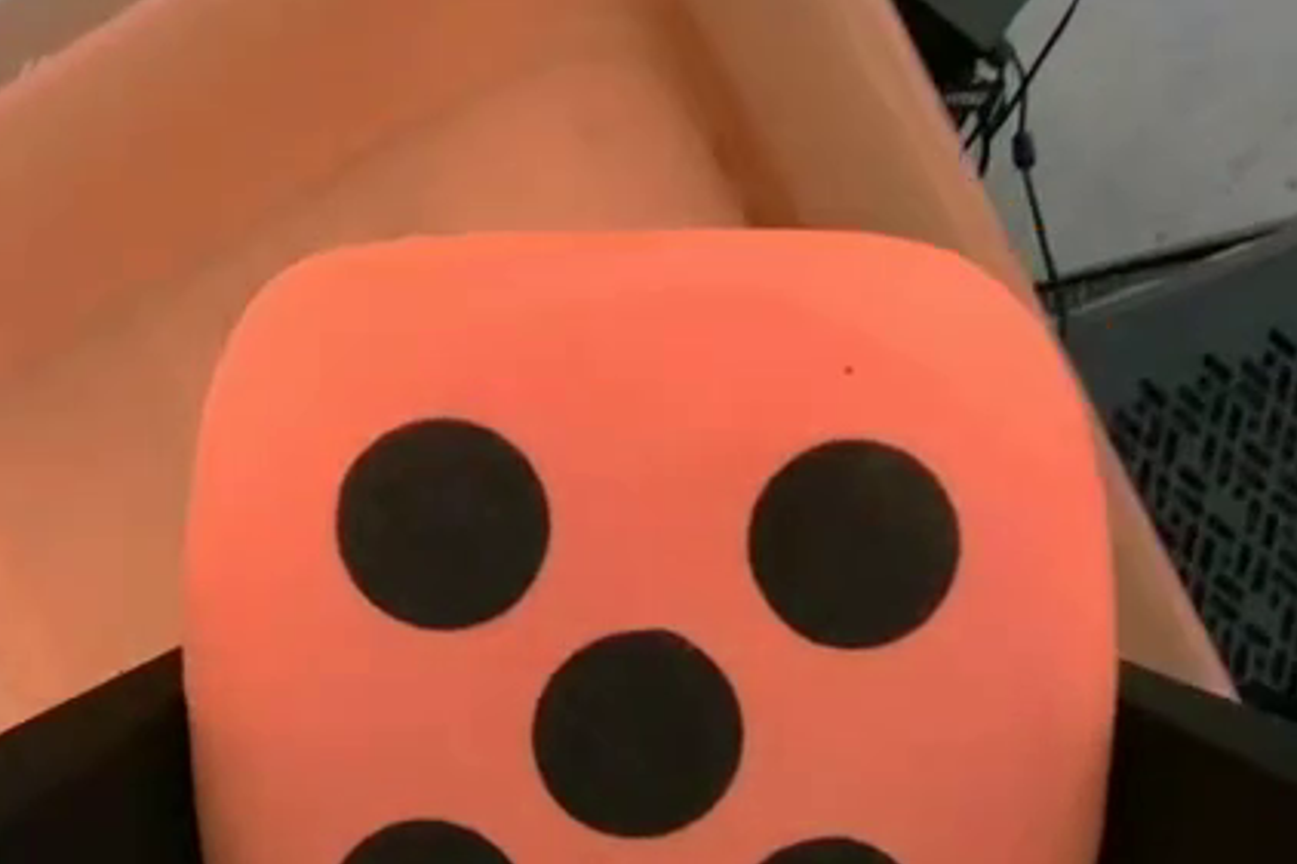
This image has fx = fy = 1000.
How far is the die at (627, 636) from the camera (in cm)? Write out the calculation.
True span: about 7.3 cm
Endpoints: (185, 636), (1111, 636)
Span in the image = 1111 - 185 = 926 px
Distance from the camera = focal length * true span / span in the image = 1000 * 7.3 / 926 = 7.9 cm
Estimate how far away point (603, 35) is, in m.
0.17
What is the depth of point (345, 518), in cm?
7.7
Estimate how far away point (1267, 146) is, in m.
0.97
